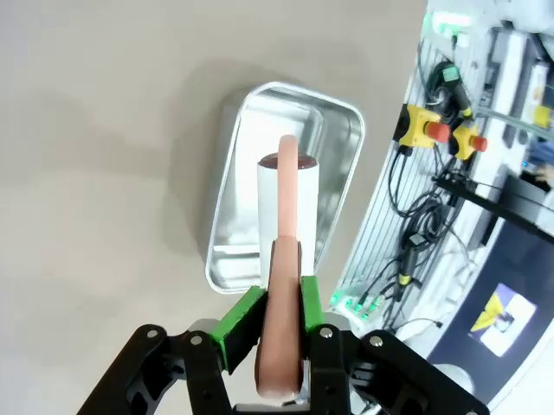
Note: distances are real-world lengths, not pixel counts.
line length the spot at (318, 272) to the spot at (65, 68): 37.4cm.
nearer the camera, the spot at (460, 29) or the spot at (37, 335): The spot at (37, 335).
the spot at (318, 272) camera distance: 42.1cm.
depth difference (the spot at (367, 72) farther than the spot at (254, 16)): 8.3cm.
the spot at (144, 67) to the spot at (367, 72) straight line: 23.1cm.
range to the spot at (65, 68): 17.5cm.
